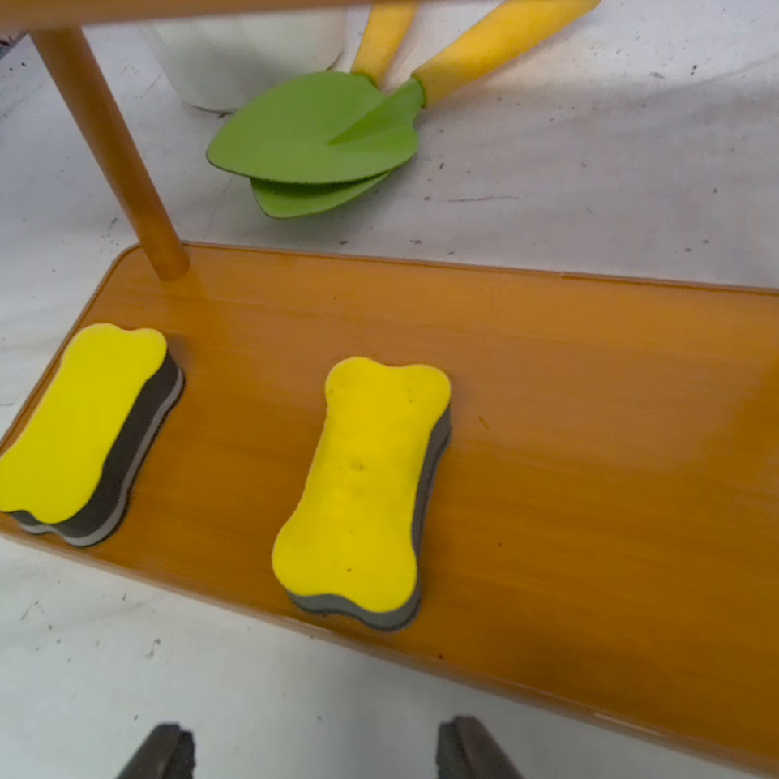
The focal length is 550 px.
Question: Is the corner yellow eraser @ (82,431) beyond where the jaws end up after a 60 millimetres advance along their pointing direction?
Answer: yes

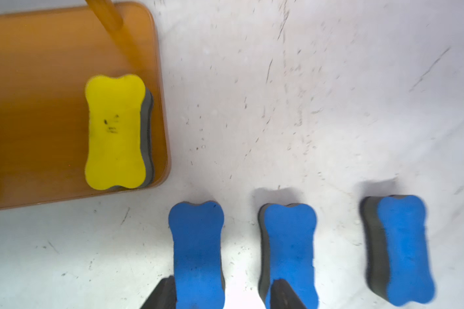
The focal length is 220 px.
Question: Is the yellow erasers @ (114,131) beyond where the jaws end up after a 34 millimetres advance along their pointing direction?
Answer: yes

